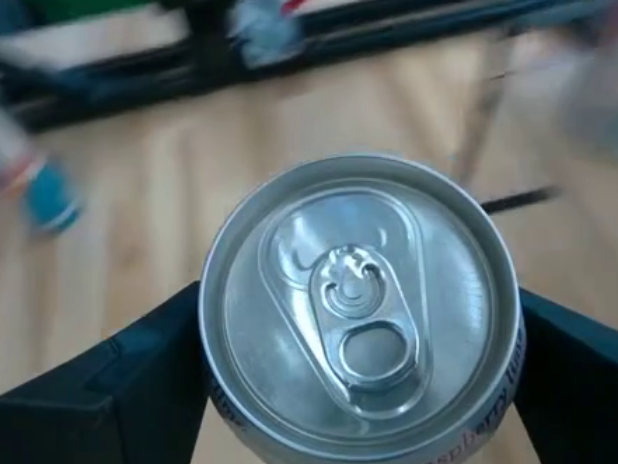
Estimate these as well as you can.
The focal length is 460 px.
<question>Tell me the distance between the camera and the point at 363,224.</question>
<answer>approximately 86 millimeters</answer>
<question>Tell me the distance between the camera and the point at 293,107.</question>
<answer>approximately 463 millimeters</answer>
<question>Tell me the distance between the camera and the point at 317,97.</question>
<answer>approximately 466 millimeters</answer>
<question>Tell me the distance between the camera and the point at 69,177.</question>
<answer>approximately 447 millimeters</answer>
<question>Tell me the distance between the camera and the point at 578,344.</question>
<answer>approximately 74 millimeters</answer>
